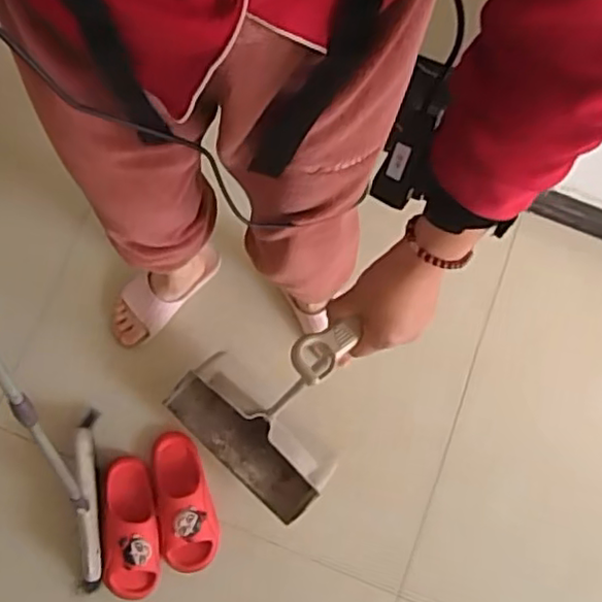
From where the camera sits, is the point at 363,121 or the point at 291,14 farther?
the point at 363,121

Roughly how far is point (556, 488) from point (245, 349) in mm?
662

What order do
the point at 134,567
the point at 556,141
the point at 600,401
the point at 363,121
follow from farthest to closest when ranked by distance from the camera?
the point at 600,401 → the point at 134,567 → the point at 363,121 → the point at 556,141

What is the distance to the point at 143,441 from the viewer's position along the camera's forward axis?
3.945ft

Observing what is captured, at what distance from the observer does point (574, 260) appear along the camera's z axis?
4.823 feet

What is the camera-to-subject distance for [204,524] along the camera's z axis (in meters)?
1.125

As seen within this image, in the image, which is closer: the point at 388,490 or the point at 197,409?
the point at 197,409

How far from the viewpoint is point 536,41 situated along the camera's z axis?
358 mm

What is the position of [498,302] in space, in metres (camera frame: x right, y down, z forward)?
(0.387, 0.006, 1.410)

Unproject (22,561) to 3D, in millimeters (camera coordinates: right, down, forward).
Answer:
(-514, 481, 1139)

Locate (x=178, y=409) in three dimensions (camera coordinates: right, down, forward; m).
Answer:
(-0.221, 0.195, 1.157)

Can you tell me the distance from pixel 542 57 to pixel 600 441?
121.4 centimetres

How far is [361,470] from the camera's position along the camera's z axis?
1.331 metres

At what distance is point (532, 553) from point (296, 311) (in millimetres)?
637

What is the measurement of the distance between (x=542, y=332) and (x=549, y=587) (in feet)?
1.609

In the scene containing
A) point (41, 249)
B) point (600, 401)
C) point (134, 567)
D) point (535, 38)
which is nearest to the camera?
point (535, 38)

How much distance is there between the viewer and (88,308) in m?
1.257

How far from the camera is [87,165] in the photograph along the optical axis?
0.641m

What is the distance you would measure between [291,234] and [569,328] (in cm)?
90.1

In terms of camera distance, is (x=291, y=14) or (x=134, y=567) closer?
(x=291, y=14)

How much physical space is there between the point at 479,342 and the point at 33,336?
87.6 cm

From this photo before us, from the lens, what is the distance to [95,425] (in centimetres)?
118.8

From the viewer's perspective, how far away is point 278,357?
125.7 cm
